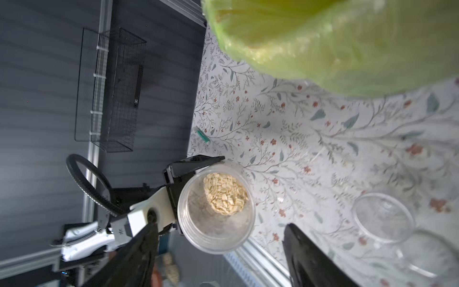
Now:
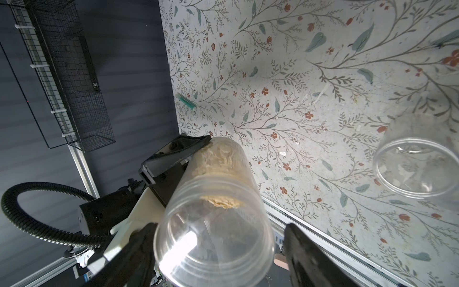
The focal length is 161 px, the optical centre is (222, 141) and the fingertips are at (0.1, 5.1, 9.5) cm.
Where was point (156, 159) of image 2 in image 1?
[180, 163]
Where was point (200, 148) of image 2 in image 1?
[215, 162]
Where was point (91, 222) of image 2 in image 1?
[114, 202]
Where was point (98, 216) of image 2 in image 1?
[119, 200]
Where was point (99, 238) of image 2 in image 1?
[120, 210]
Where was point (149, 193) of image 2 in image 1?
[164, 191]
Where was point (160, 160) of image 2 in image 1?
[182, 164]
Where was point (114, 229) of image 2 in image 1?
[133, 206]
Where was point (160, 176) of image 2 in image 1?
[178, 178]
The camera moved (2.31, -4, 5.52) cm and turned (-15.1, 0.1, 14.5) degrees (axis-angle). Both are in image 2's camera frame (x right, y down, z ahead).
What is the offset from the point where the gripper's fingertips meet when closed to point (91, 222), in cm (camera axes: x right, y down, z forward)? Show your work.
Same point in image 1: (114, 202)
Lens distortion: small
Corrected for the turn = (114, 202) rotated by (15.1, -0.1, -14.5) degrees = (134, 180)
Parallax in x = 134 - 91 = 43 px
Pixels from centre = 134 - 222 = -88 px
Depth = (focal length * move right - pixels from centre * move ahead) / parallax = (161 * 2.31 - (-88) * 5.52) / 43 = (371.91 - (-485.76)) / 43 = 857.67 / 43 = 19.9 cm
Right of the camera: about -16.1 cm
Down from the camera: about 9.5 cm
From the fingertips = (right, down, depth) - fingertips = (-16.1, 9.5, 19.9) - (0.1, 5.1, 9.5) = (-16.2, 4.4, 10.4) cm
Between the fingers? no
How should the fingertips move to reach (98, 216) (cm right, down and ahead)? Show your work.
Same point in image 1: (119, 200)
Lens distortion: small
Corrected for the turn = (119, 200) rotated by (15.1, -0.1, -14.5) degrees = (138, 177)
Parallax in x = 138 - 98 = 40 px
Pixels from centre = 138 - 222 = -84 px
Depth = (focal length * move right - pixels from centre * move ahead) / parallax = (161 * 2.31 - (-84) * 5.52) / 40 = (371.91 - (-463.68)) / 40 = 835.59 / 40 = 20.9 cm
Right of the camera: about -16.1 cm
Down from the camera: about 9.1 cm
From the fingertips = (right, down, depth) - fingertips = (-16.1, 9.1, 20.9) - (0.1, 5.1, 9.5) = (-16.2, 4.0, 11.4) cm
Between the fingers? no
